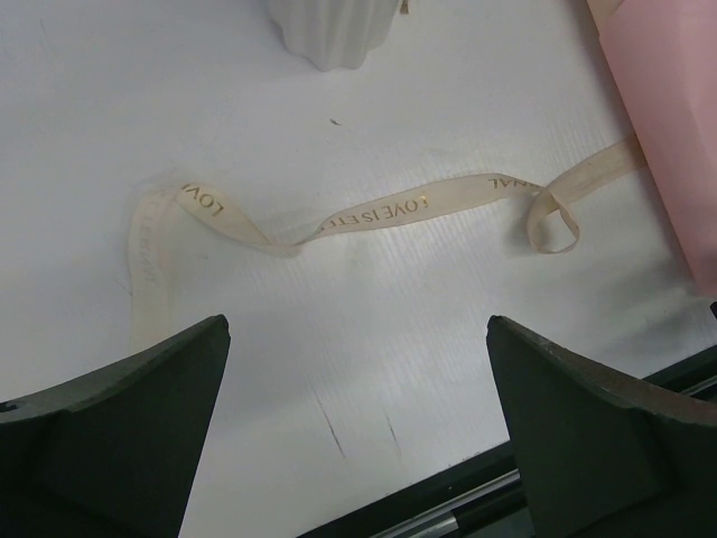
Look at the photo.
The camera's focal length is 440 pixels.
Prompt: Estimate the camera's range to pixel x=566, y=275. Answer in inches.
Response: Approximately 13.1 inches.

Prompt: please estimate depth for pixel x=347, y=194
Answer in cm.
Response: The depth is 30.7 centimetres.

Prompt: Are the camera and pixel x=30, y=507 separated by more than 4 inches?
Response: no

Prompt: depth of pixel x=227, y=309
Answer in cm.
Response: It's 30.4 centimetres away.

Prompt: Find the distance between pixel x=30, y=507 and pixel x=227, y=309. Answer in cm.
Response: About 24.4 centimetres.

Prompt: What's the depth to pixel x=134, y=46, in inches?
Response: Maybe 11.1 inches.

